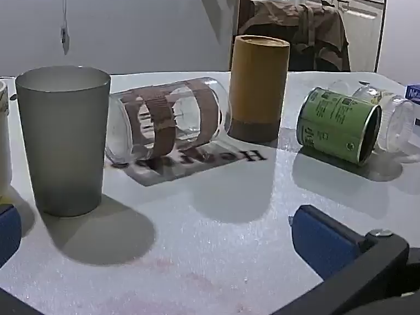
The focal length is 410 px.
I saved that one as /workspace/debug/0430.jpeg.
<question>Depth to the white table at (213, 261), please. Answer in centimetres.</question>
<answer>approx. 28.8 cm</answer>
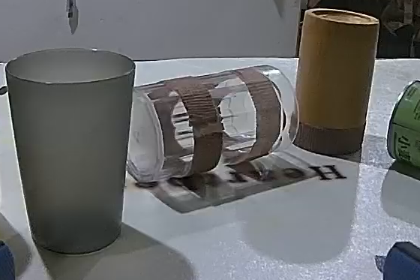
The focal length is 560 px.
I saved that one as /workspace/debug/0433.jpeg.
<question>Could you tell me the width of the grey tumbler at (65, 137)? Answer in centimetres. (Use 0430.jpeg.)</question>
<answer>approx. 6.4 cm</answer>
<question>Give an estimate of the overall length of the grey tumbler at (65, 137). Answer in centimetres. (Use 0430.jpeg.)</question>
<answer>approx. 12.8 cm</answer>
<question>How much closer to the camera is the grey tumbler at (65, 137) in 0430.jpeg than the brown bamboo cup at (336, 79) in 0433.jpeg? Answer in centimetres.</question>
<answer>17.0 cm</answer>
